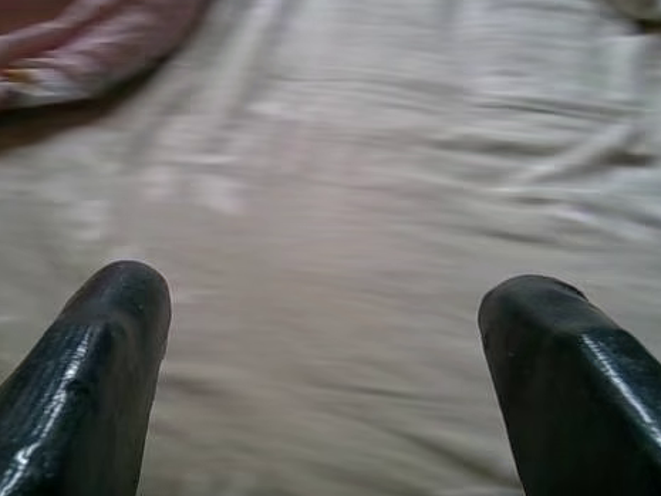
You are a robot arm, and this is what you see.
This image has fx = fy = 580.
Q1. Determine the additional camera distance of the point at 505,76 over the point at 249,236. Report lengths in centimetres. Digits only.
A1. 13.7

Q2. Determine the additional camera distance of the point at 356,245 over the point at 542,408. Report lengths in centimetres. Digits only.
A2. 30.5

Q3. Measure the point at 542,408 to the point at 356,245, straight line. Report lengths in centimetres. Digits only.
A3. 30.6

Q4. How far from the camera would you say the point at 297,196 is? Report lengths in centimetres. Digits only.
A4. 40.6

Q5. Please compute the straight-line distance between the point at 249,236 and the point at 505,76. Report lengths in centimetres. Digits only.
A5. 28.4

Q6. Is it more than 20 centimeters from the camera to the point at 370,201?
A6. yes

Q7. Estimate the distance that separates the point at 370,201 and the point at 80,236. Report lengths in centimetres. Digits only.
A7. 19.8

